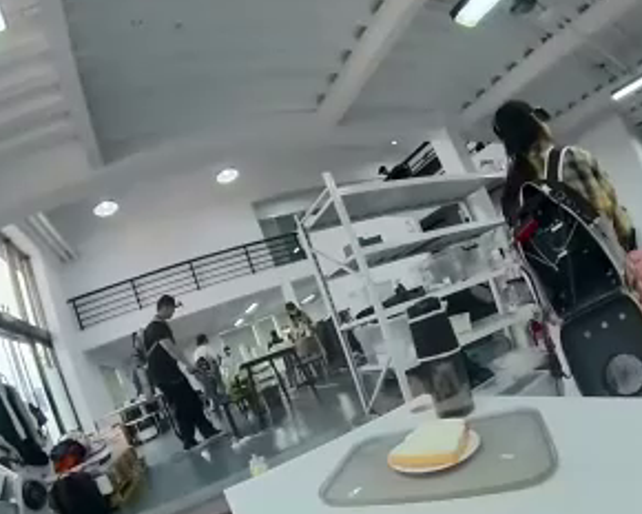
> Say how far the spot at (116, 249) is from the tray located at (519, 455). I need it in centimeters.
Approx. 641 cm.
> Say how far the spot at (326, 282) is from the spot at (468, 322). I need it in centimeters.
Approx. 122 cm.
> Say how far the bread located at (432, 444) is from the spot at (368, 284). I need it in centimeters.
Approx. 173 cm.
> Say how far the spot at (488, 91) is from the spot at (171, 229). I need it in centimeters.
Approx. 513 cm.
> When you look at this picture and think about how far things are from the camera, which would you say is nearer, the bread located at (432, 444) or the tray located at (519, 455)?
The tray.
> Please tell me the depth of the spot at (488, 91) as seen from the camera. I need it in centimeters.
Approx. 386 cm.
